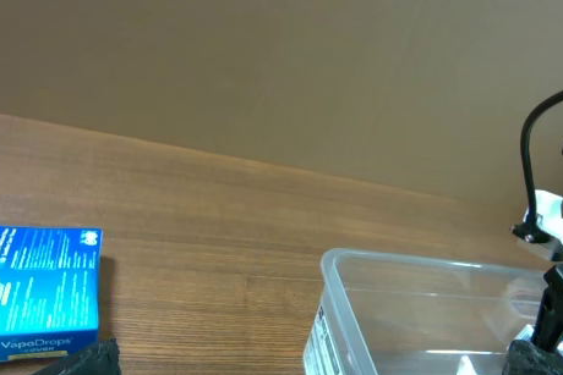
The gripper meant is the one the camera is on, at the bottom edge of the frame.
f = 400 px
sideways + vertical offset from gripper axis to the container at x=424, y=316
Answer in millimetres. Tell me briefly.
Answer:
Shift 92mm to the right and 145mm down.
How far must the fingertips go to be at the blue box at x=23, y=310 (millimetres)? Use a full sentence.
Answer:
Measured at the fingertips, my distance to the blue box is 238mm.
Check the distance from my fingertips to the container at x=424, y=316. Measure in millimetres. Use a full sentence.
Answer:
The Euclidean distance from the gripper fingertips to the container at x=424, y=316 is 255mm.
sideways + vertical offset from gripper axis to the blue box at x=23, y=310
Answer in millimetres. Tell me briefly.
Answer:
It's 182mm to the left and 89mm down.
